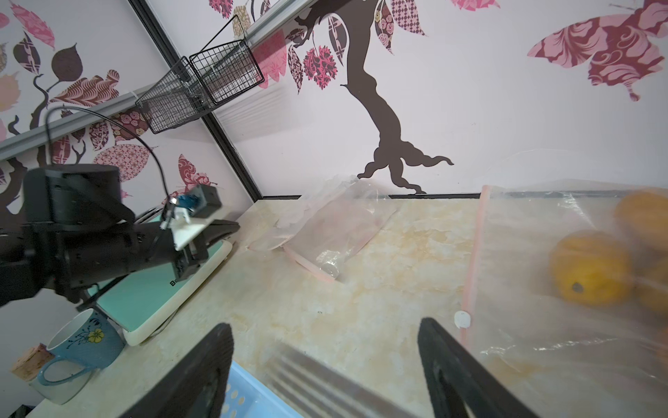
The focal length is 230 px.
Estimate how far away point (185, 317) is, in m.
0.518
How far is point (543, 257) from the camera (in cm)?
30.6
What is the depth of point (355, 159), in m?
0.600
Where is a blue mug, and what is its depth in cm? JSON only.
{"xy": [87, 343], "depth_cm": 46.8}
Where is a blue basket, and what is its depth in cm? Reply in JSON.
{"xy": [251, 401], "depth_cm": 30.7}
